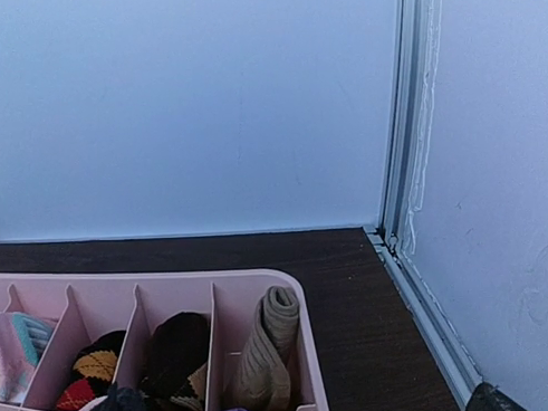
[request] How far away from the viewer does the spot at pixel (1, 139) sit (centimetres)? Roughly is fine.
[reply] 44 centimetres.
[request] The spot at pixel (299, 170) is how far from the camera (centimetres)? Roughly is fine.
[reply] The camera is 50 centimetres from the spot at pixel (299, 170).
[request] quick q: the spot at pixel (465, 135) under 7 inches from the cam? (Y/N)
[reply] N
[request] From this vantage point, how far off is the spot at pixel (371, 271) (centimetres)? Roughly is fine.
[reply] Depth: 41 centimetres.
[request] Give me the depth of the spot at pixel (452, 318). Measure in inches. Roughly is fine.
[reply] 15 inches from the camera.
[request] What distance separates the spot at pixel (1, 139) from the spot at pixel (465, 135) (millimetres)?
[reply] roughly 591 millimetres
